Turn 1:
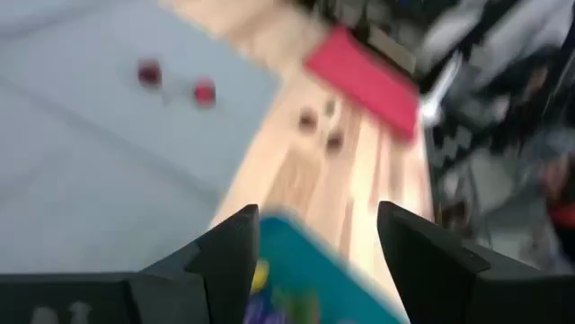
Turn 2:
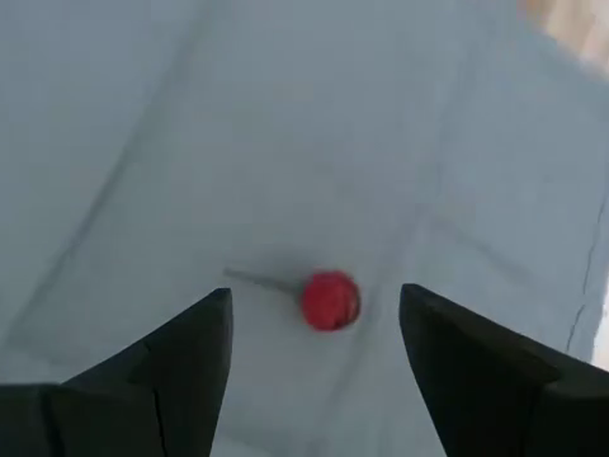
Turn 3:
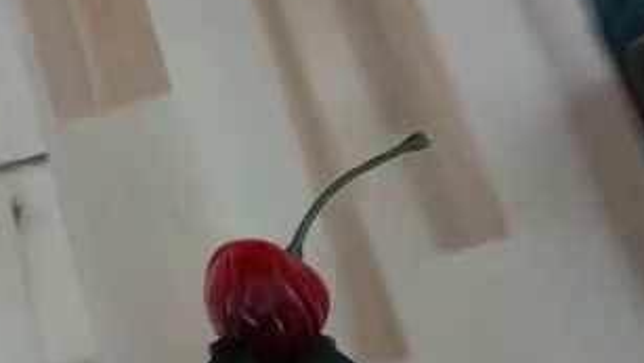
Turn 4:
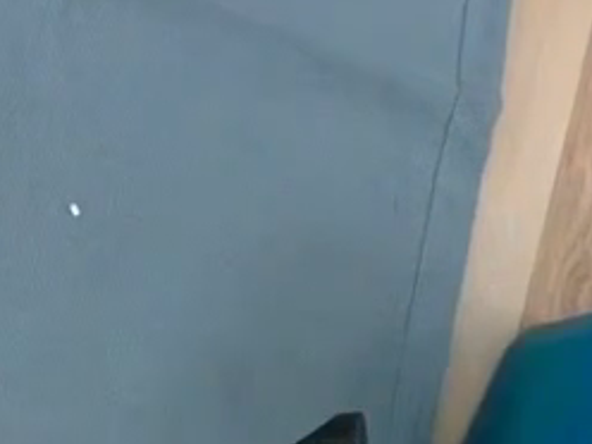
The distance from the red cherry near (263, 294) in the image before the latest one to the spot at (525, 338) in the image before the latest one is 12.8 centimetres.
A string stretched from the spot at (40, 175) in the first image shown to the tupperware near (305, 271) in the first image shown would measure 19.9 centimetres.
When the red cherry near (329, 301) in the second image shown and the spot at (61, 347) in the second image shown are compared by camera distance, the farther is the red cherry near (329, 301) in the second image shown.
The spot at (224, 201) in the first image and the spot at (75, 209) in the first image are 10.9 centimetres apart.
